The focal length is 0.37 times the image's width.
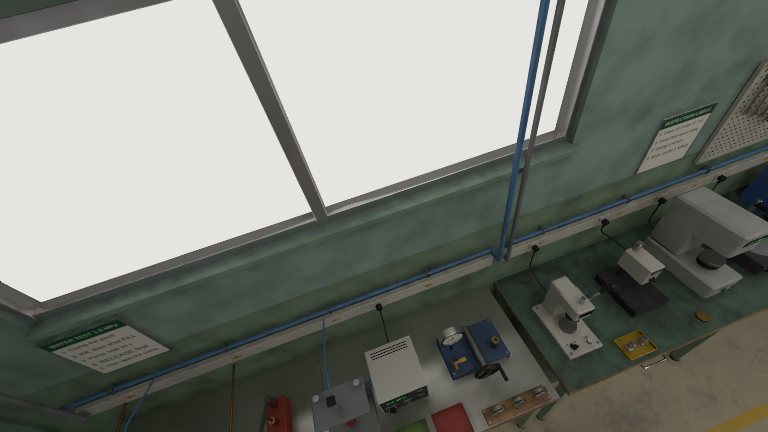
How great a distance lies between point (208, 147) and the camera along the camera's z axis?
99.7 cm

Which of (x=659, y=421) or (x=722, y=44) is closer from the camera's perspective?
(x=722, y=44)

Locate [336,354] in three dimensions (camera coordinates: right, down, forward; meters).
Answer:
(-0.288, 0.838, 1.845)

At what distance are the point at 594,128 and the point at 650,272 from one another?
0.848 meters

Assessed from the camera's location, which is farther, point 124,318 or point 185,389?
point 185,389

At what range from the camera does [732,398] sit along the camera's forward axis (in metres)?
2.016

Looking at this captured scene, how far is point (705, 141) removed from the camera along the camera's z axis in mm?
1675

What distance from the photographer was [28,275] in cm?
110.1

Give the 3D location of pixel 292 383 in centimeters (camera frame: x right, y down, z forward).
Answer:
(-53.1, 97.3, 177.0)

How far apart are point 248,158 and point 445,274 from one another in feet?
3.845

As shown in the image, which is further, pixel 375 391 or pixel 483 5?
pixel 375 391

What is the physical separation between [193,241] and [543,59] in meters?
1.534

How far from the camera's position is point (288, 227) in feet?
4.063

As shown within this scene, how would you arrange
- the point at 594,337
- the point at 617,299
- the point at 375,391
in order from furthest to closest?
the point at 617,299
the point at 594,337
the point at 375,391

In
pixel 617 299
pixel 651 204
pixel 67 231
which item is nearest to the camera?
pixel 67 231

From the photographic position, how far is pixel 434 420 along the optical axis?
1530mm

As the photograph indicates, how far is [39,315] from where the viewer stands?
1.144m

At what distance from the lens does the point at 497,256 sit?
1.632 metres

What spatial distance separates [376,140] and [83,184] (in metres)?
0.957

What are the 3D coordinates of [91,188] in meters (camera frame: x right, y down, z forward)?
(-0.932, -0.088, 0.971)

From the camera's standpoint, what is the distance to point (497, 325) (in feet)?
5.927

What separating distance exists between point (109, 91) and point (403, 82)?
0.849m

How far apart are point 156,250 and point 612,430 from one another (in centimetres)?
283.0
